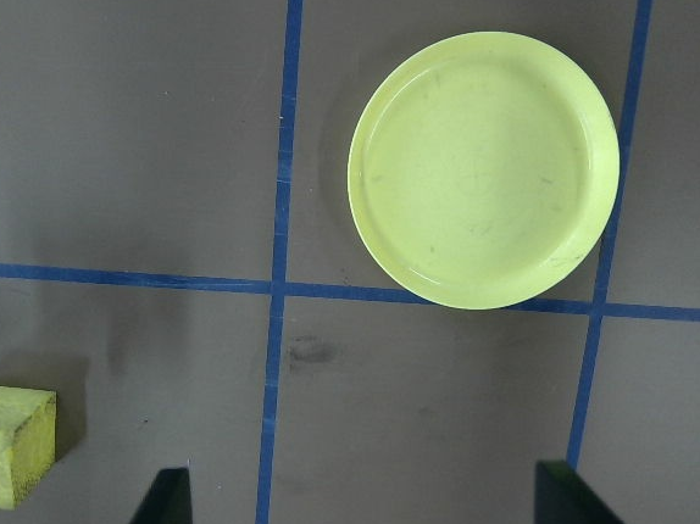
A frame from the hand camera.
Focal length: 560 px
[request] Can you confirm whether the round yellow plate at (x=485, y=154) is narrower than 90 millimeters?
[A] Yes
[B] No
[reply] [B]
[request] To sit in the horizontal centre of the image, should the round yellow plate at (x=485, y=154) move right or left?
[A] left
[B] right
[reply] [A]
